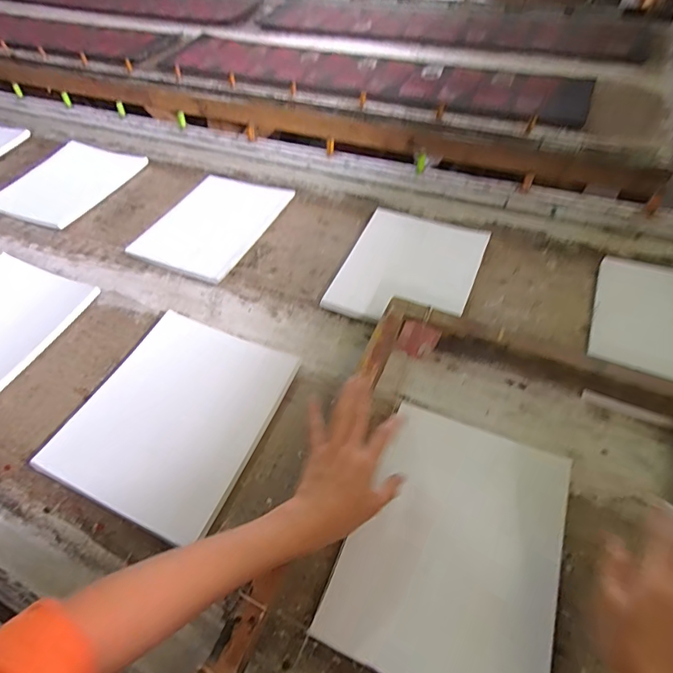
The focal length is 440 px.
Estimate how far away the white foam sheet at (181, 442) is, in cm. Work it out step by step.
Opposite edges: (214, 328), (111, 511)
Actual size ≈ 27.7 cm
Size in the image = √((214 − 111)² + (511 − 328)²) = 210 px
Depth = focal length × actual size ÷ size in the image = 440 × 27.7 ÷ 210 = 58.0 cm
